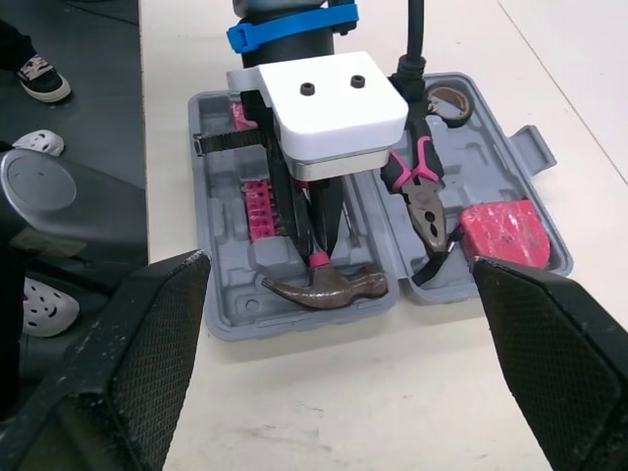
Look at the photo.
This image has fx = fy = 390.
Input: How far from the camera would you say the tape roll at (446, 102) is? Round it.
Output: 34 centimetres
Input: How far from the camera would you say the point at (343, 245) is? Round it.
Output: 26 centimetres
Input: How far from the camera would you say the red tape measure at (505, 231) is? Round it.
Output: 27 centimetres
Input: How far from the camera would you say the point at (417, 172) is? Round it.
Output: 29 centimetres
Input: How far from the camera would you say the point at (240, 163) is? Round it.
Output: 28 centimetres
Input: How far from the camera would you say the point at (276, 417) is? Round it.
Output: 23 centimetres
